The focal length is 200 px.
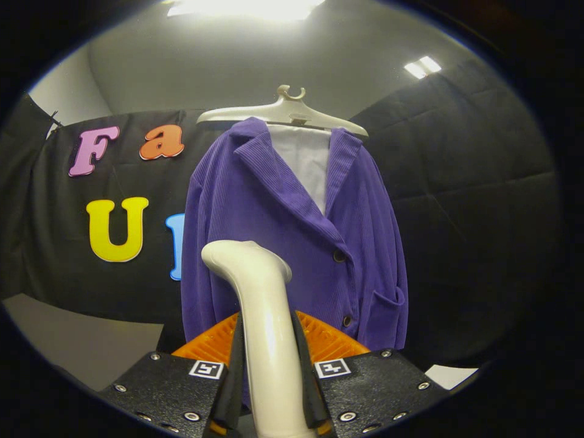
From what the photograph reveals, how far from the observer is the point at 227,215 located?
0.264m

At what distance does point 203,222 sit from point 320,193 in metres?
0.192

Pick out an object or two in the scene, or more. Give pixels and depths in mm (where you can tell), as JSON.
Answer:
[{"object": "purple jacket", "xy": [251, 207], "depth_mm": 277}, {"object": "garment steamer", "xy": [266, 340], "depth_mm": 95}, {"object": "ceiling lights", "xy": [245, 7]}]

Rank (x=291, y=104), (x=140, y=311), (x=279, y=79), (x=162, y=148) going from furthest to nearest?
(x=279, y=79) → (x=162, y=148) → (x=140, y=311) → (x=291, y=104)

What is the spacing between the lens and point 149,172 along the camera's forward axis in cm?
70.2

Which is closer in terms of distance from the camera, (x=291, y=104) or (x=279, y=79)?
(x=291, y=104)

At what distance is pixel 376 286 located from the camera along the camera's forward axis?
12.00 inches

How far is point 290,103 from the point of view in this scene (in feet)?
1.235

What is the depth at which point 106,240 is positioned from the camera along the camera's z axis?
0.551m

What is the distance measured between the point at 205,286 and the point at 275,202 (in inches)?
6.68

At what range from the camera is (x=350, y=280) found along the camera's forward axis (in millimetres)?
288

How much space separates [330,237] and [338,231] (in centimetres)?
3.2

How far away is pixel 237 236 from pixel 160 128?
0.947m

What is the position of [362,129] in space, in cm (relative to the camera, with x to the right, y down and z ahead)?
(18.9, -26.3, 44.6)

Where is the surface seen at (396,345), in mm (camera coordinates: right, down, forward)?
(250, 316, 313)

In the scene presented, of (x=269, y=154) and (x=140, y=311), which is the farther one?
(x=140, y=311)

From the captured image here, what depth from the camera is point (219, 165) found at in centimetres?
28.1

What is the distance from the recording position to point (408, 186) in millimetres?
729
